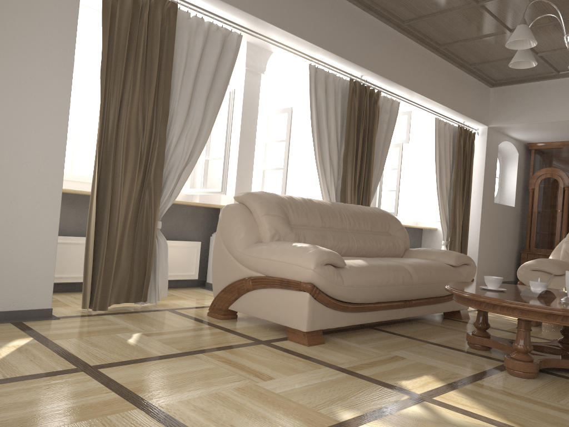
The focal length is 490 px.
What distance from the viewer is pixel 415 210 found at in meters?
7.69

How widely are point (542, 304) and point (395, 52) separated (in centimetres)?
366

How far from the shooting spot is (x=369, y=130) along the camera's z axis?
526 cm

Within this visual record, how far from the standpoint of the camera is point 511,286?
3217mm

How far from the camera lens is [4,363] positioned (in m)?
2.06

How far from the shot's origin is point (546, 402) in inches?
84.2

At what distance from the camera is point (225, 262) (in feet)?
11.0

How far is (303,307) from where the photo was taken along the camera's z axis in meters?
2.80

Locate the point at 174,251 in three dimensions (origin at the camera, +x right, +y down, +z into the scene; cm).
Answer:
(-98, 34, 442)

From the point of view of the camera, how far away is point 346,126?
4982 mm

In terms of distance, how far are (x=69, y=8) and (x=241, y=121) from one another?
6.25 ft

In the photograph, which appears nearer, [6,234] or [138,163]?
[6,234]

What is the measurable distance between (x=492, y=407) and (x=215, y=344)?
1.37 meters

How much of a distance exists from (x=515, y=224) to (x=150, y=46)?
6634 mm

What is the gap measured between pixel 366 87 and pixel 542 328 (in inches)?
110

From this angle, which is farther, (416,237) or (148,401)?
(416,237)

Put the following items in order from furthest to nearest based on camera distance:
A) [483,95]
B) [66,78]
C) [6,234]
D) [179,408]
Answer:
[483,95] > [66,78] > [6,234] > [179,408]

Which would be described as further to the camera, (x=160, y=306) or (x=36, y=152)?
(x=160, y=306)

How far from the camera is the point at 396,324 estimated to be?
12.0 feet

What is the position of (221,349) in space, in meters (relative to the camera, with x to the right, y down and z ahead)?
(-0.33, 0.71, 2.56)

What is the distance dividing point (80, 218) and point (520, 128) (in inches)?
236

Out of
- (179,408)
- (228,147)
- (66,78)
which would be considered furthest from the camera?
(228,147)

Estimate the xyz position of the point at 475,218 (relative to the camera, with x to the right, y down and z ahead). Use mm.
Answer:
(2743, 68, 7081)
